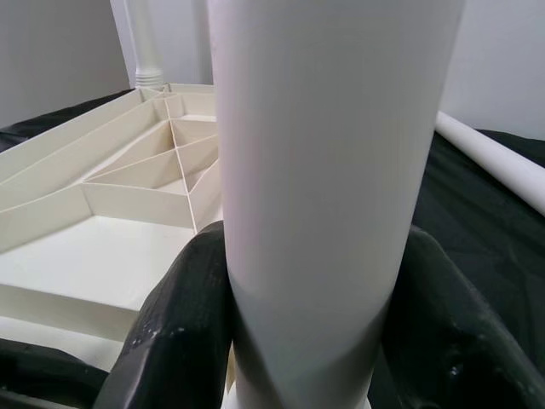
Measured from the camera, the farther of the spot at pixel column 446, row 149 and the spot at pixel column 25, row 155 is the spot at pixel column 446, row 149.
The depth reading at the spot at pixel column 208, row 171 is 27.6 centimetres.
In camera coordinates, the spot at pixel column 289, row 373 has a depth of 6.5 centimetres.
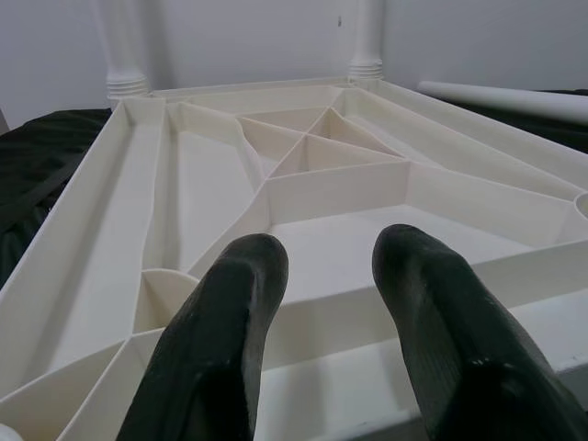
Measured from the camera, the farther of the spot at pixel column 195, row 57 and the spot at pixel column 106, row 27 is the spot at pixel column 195, row 57.
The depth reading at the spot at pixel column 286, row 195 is 23.7 centimetres.
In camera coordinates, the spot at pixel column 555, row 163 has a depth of 25.8 centimetres.
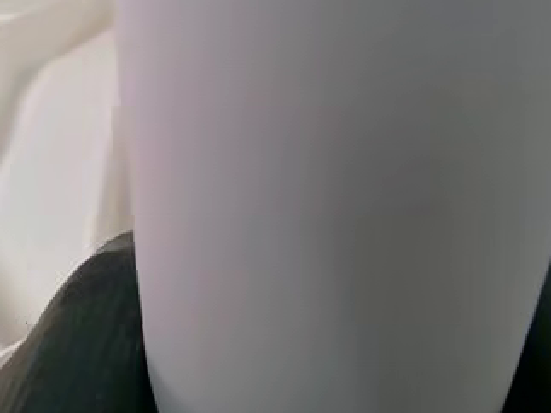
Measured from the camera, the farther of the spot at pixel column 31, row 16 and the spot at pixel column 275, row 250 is the spot at pixel column 31, row 16.
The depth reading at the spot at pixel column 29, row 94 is 32.8 centimetres.
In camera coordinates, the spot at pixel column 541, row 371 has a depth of 6.1 centimetres.
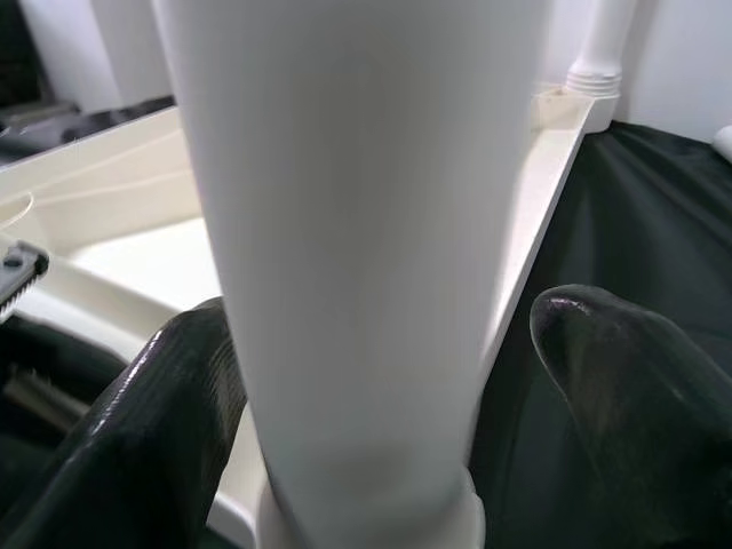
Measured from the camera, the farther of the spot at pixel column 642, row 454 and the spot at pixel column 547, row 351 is the spot at pixel column 547, row 351.
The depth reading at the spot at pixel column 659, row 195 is 40.4 centimetres.
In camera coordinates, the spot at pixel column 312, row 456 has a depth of 6.7 centimetres.
